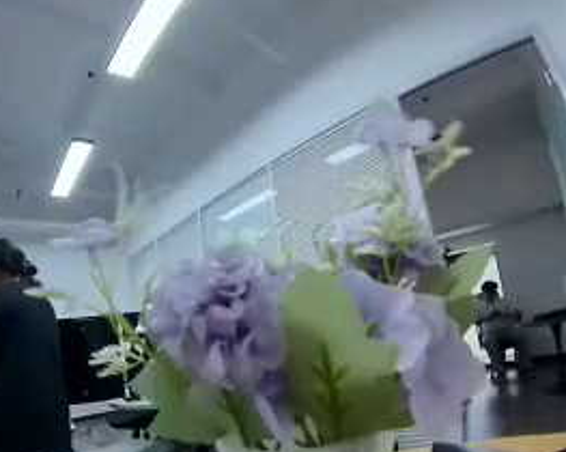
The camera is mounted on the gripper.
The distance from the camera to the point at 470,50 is one hundred fifty-five centimetres.
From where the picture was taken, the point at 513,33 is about one hundred thirty-nine centimetres away.
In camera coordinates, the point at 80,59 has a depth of two hundred sixty-three centimetres.
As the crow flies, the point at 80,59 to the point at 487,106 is four hundred nine centimetres.
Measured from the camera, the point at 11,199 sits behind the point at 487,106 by sixty-seven centimetres.
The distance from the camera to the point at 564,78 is one hundred twenty centimetres.
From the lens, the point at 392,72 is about one hundred eighty-nine centimetres away.
